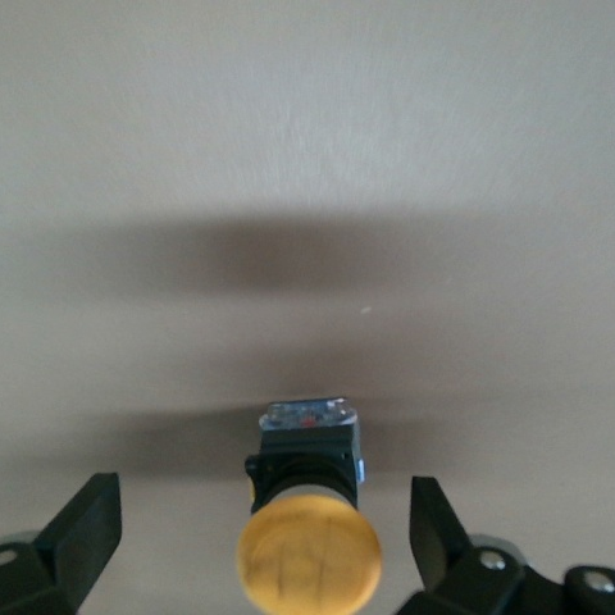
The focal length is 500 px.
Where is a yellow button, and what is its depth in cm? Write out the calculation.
Pixel: (309, 557)
Endpoints: (237, 554), (379, 554)
Size in pixels = 379 - 237 = 142 px
Actual size: about 3.8 cm
Distance from the camera = focal length * actual size / size in pixels = 500 * 3.8 / 142 = 13.4 cm
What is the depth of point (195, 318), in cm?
19.2
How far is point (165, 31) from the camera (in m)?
0.171
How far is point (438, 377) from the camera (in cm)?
19.5
